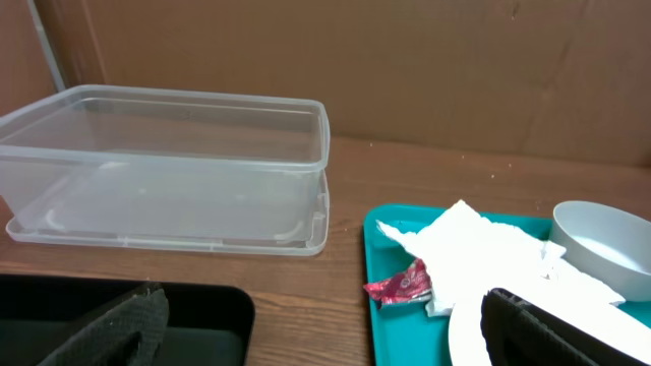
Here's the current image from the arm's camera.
What's the approach distance from the fingertips to the white bowl @ (x=604, y=234)?
[A] 11.5 cm [B] 5.4 cm [C] 24.5 cm
-> C
What's the approach distance from the fingertips to the white napkin @ (x=480, y=254)?
[A] 19.5 cm [B] 11.6 cm
-> A
What's the approach distance from the fingertips to the teal tray @ (x=410, y=334)?
[A] 5.8 cm [B] 11.7 cm
-> B
camera image wise should i go up or down to be aiming at the teal tray @ (x=410, y=334)
[A] down [B] up
-> A
What's the sideways correction so the jaws line up with the white napkin @ (x=480, y=254)?
[A] left 15.4 cm [B] right 15.4 cm
-> B
Say whether the arm needs to shift left or right to align with the teal tray @ (x=410, y=334).
[A] left [B] right
-> B
